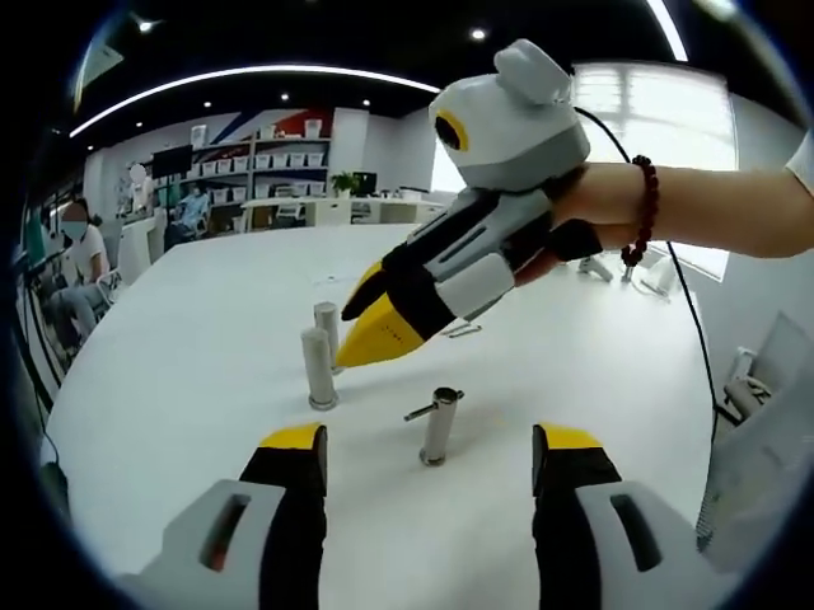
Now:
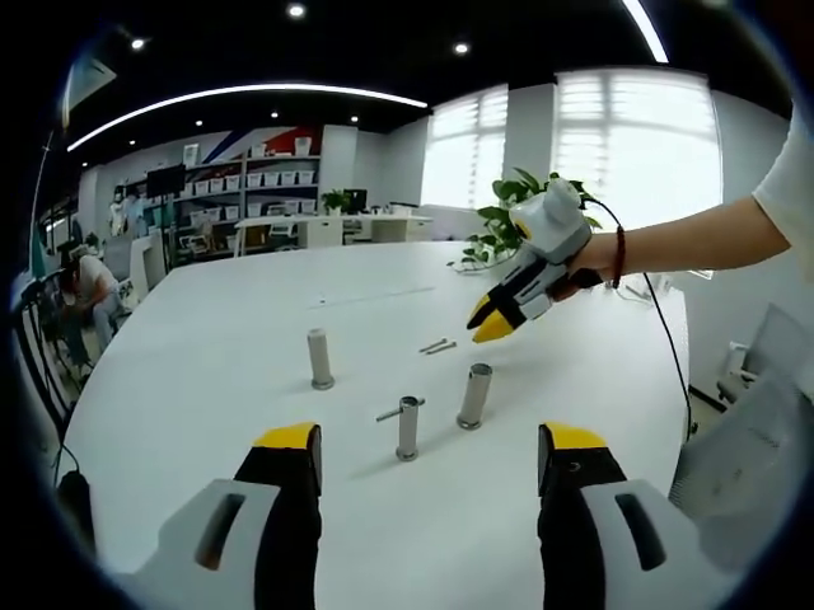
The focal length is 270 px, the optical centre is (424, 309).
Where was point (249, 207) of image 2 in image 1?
[257, 189]
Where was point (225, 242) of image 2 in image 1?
[232, 223]
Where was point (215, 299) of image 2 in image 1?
[214, 274]
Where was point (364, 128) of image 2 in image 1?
[375, 112]
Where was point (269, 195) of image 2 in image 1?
[277, 176]
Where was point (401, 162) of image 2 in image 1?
[412, 146]
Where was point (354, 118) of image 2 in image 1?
[365, 102]
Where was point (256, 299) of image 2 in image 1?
[257, 274]
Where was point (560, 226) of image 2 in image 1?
moved
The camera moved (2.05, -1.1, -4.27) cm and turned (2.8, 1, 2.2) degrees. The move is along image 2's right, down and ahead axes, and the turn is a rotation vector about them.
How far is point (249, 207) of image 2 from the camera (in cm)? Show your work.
Match in image 1: (257, 189)
Lens distortion: too large to triangulate
Depth by eye: about 388.9 cm
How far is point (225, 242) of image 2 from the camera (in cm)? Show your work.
Match in image 1: (232, 223)
Lens distortion: too large to triangulate
Depth by eye: about 382.3 cm
